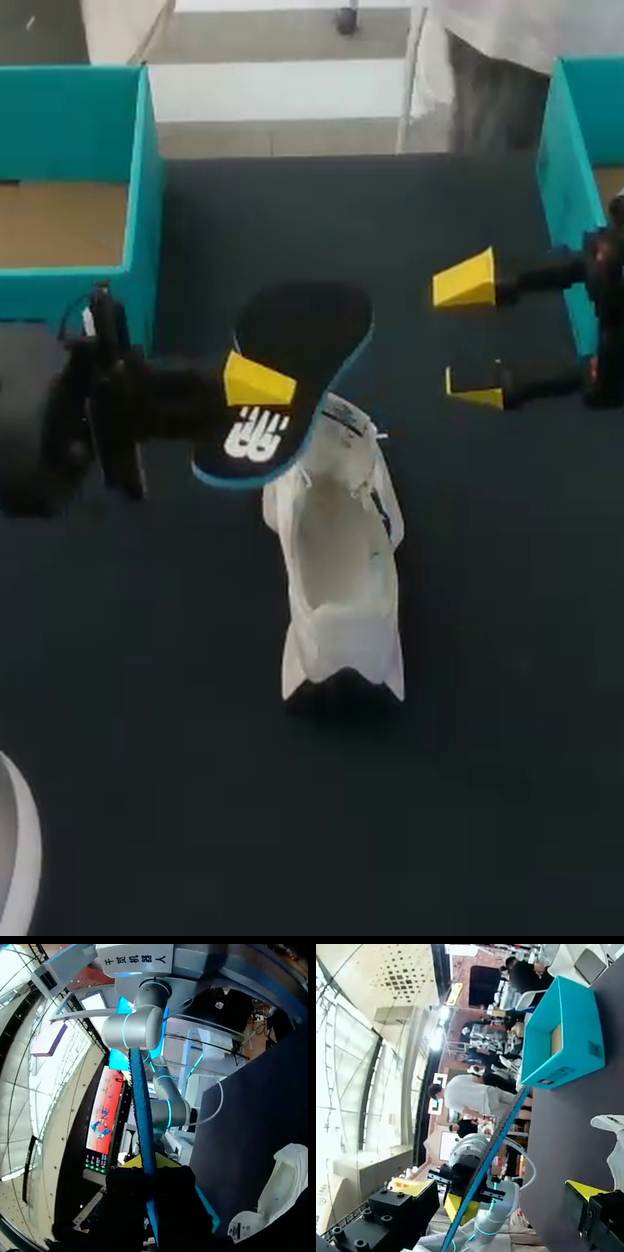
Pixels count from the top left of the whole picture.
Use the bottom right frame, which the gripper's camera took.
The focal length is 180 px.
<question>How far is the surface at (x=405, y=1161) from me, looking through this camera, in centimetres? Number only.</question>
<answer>653.9</answer>
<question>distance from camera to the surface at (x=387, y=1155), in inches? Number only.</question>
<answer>233.4</answer>
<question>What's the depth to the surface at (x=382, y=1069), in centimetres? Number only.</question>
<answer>616.5</answer>
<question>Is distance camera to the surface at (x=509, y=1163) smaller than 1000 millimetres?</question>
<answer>No.</answer>
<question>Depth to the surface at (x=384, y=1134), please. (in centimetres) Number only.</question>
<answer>628.7</answer>
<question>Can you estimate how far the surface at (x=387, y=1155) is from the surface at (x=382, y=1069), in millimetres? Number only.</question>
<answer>3215</answer>
